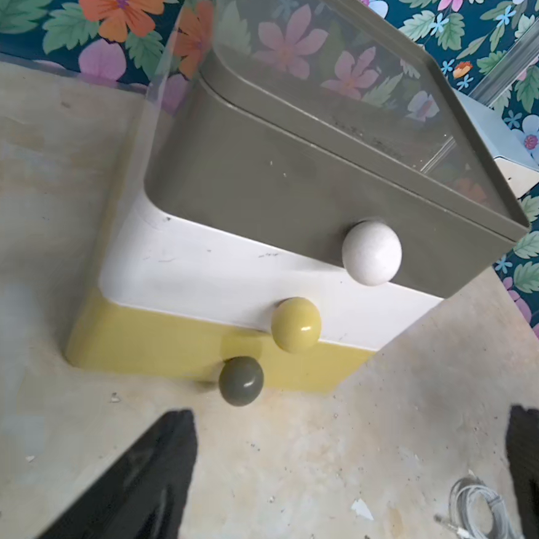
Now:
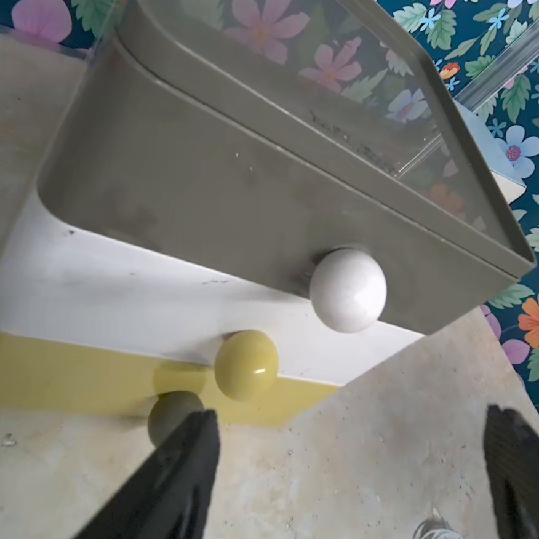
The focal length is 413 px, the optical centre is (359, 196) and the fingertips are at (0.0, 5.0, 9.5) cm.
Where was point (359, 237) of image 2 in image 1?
[378, 211]
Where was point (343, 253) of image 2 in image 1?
[365, 224]
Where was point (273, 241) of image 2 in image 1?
[311, 219]
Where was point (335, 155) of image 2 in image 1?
[354, 148]
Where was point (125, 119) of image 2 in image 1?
[206, 133]
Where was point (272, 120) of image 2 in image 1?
[306, 126]
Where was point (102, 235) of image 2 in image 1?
[188, 220]
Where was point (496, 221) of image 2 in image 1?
[495, 194]
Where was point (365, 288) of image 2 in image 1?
[383, 248]
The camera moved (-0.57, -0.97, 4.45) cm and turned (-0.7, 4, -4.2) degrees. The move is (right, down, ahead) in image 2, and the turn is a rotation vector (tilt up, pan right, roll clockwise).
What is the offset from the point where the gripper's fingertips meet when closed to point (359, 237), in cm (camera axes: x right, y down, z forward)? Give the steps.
In image 1: (378, 211)
Lens distortion: small
Without the rotation = (378, 211) rotated by (0.7, -4, 4.2) degrees = (348, 206)
Shift in y = 206 − 237 = -31 px
Pixels from centre = 206 − 196 = 10 px
Depth = (focal length × move down − pixels from centre × move ahead) / shift = (413 × (-0.97) − 10 × 4.45) / (-31) = (-400.61 − 44.5) / (-31) = -445.11 / (-31) = 14.4 cm
Right of the camera = (x − centre x) × depth / focal length = (359 − 359) × 14.4 / 413 = 0.0 cm
Down from the camera = (y − centre y) × depth / focal length = (237 − 196) × 14.4 / 413 = 1.4 cm
From the fingertips = (right, down, depth) − fingertips = (0.0, 1.4, 14.4) − (0.0, 5.0, 9.5) = (0.0, -3.6, 4.9) cm
Between the fingers? no
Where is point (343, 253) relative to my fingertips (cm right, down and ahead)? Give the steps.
In image 1: (365, 224)
Lens distortion: small
Without the rotation = (365, 224) rotated by (0.7, -4, 4.2) degrees = (334, 218)
Shift in y = 218 − 253 = -35 px
Pixels from centre = 218 − 196 = 22 px
Depth = (focal length × move down − pixels from centre × move ahead) / shift = (413 × (-0.97) − 22 × 4.45) / (-35) = (-400.61 − 97.9) / (-35) = -498.51 / (-35) = 14.2 cm
Right of the camera = (x − centre x) × depth / focal length = (343 − 359) × 14.2 / 413 = -0.6 cm
Down from the camera = (y − centre y) × depth / focal length = (253 − 196) × 14.2 / 413 = 2.0 cm
From the fingertips = (right, down, depth) − fingertips = (-0.6, 2.0, 14.2) − (0.0, 5.0, 9.5) = (-0.6, -3.0, 4.7) cm
Between the fingers? no
